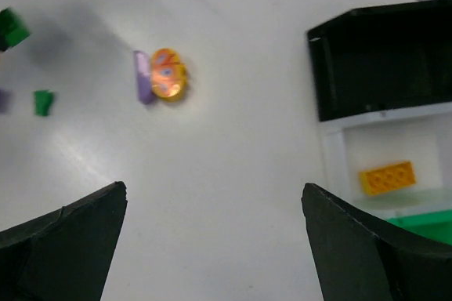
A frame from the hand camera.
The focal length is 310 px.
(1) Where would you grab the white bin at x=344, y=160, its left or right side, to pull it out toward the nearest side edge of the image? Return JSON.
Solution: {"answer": "right"}
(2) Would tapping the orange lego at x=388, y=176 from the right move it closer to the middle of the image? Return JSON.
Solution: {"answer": "yes"}
